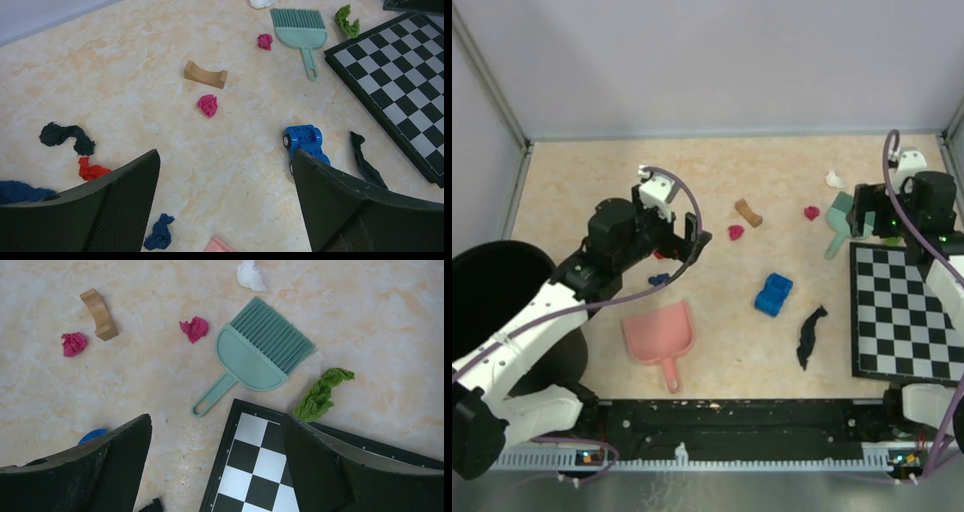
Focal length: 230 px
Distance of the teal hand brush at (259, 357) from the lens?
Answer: The teal hand brush at (259, 357) has a depth from the camera of 12.9 inches.
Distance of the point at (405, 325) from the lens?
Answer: The point at (405, 325) has a depth from the camera of 12.7 inches.
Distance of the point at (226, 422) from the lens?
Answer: The point at (226, 422) has a depth from the camera of 11.9 inches.
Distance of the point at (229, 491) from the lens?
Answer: The point at (229, 491) has a depth from the camera of 11.3 inches.
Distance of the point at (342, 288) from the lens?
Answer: The point at (342, 288) has a depth from the camera of 13.3 inches.
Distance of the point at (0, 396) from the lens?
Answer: The point at (0, 396) has a depth from the camera of 14.0 inches.
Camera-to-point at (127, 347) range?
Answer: The picture puts the point at (127, 347) at a depth of 13.8 inches.
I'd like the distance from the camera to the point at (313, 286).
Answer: The point at (313, 286) is at a depth of 13.5 inches.
